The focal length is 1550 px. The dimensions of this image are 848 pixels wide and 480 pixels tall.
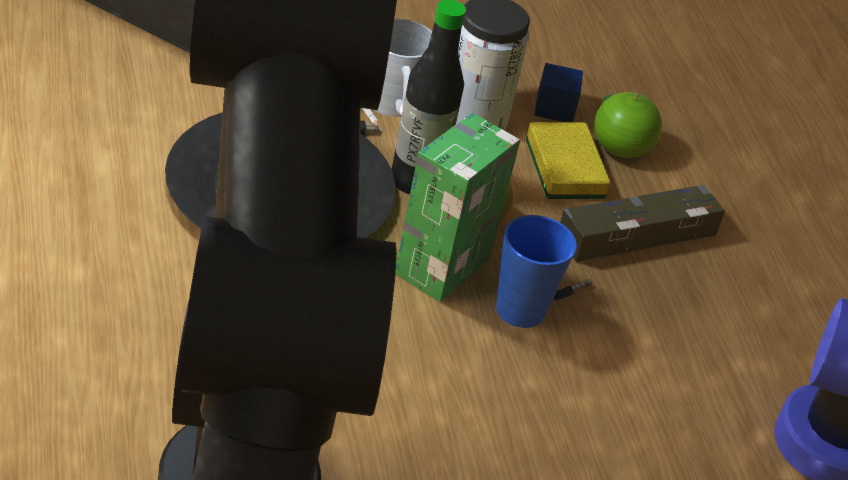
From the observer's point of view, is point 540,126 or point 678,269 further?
point 540,126

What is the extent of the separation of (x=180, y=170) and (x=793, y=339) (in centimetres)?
67.9

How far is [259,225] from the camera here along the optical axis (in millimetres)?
918

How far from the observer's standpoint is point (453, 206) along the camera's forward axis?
1.52 m

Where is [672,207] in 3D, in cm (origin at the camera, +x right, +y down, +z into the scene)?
(27.5, -3.6, 171.7)

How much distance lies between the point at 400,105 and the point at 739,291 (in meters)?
0.44

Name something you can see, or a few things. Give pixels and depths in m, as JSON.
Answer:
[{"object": "block", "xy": [558, 93], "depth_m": 1.842}, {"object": "bottle", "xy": [431, 93], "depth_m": 1.629}]

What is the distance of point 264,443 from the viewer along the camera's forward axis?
92.6cm

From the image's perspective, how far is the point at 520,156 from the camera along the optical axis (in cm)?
180.4

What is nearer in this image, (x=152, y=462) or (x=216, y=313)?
(x=216, y=313)

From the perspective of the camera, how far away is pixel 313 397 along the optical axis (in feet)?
3.03

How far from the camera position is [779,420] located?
152.4 centimetres

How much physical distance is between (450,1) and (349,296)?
0.75 meters

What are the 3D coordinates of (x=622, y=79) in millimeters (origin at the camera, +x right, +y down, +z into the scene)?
(250, -202, 1955)

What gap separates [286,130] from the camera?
0.92m

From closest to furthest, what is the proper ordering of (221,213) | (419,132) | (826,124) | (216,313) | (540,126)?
(216,313) < (221,213) < (419,132) < (540,126) < (826,124)

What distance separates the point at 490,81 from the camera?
1755 mm

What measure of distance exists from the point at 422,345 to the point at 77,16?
0.65m
